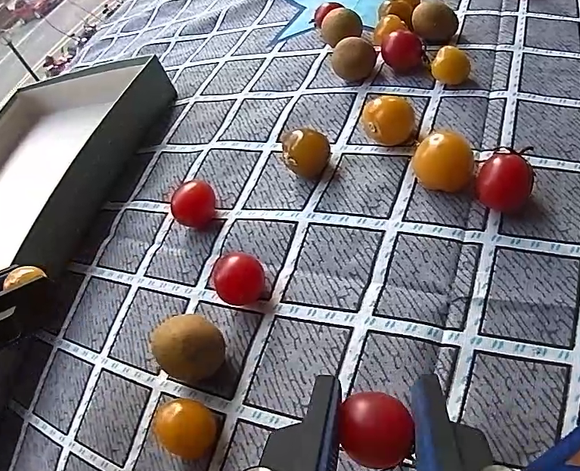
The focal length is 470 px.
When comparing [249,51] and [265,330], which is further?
[249,51]

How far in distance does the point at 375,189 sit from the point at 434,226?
0.109 ft

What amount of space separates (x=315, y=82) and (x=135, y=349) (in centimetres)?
17.4

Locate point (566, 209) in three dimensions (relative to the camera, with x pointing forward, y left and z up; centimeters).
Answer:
(16.0, -10.7, 1.2)

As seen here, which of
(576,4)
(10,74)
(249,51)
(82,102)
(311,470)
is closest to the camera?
(311,470)

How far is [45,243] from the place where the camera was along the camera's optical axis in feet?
0.768

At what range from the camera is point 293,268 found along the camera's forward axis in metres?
0.192

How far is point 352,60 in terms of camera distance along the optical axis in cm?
23.5

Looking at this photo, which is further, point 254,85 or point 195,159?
point 254,85

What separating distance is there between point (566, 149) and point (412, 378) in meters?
0.121

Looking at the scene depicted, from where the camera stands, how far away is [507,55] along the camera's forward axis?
22.0cm

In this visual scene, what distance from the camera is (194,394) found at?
176mm

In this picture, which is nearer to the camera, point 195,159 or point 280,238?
point 280,238

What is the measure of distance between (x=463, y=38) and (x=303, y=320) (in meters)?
0.187

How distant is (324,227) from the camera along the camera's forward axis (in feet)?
0.638

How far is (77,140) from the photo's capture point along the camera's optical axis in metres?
0.329

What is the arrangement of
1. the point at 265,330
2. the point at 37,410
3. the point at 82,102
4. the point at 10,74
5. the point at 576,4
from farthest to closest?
the point at 10,74 > the point at 82,102 > the point at 576,4 > the point at 37,410 > the point at 265,330

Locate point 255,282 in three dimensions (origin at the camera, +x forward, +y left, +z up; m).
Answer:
(0.181, 0.014, -0.018)

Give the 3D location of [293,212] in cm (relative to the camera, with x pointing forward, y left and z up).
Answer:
(20.7, -0.1, 1.0)

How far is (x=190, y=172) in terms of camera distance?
0.249 meters

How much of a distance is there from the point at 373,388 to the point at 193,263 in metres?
0.104

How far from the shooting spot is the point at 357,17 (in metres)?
0.257

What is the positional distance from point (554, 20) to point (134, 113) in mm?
266
